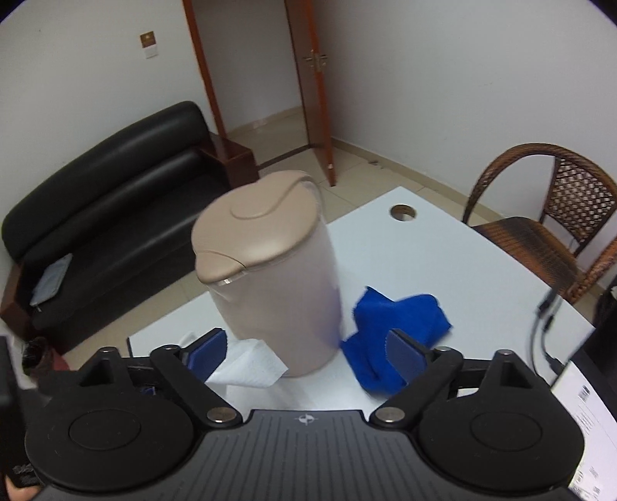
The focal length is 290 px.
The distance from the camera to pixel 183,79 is 5 ft.
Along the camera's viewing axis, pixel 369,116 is 7 ft out.
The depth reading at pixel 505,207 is 5 ft.
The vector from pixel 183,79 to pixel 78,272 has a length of 5 ft.
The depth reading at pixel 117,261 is 4 ft.
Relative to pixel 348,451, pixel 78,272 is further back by 4 ft.
